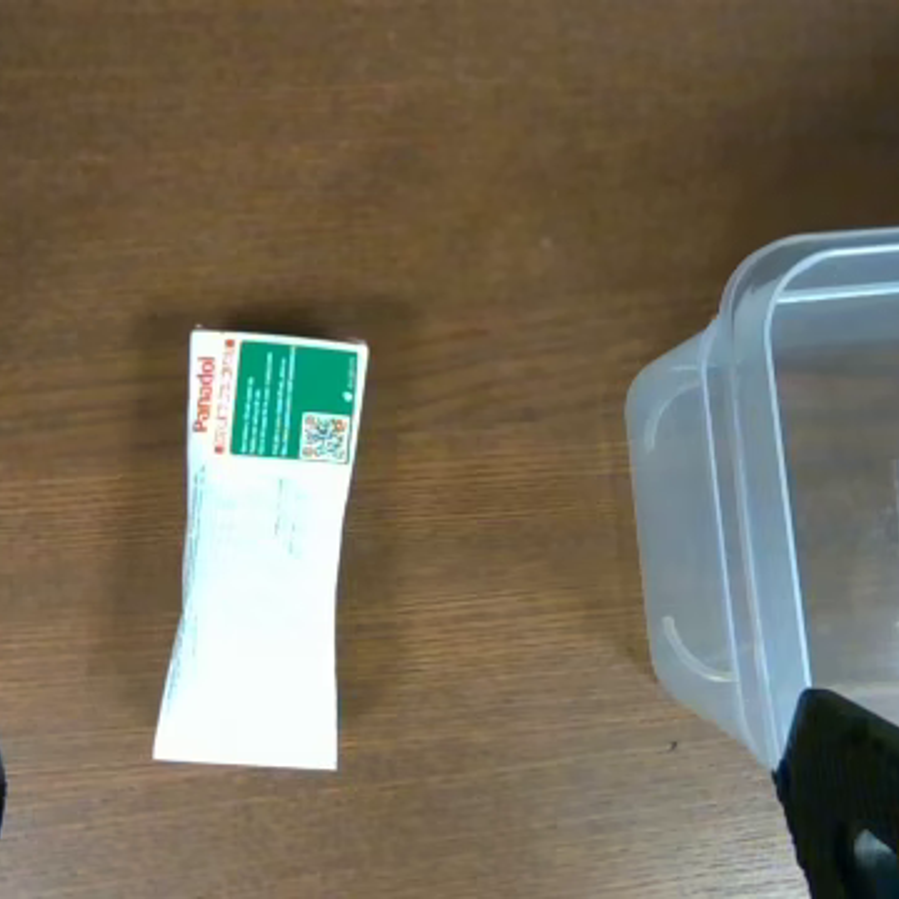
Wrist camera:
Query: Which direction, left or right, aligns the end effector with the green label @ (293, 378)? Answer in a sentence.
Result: The green label @ (293, 378) is positioned to the gripper's left.
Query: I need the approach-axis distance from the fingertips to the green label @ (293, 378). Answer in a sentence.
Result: The fingertips would come level with the green label @ (293, 378) after a forward move of 147 mm.
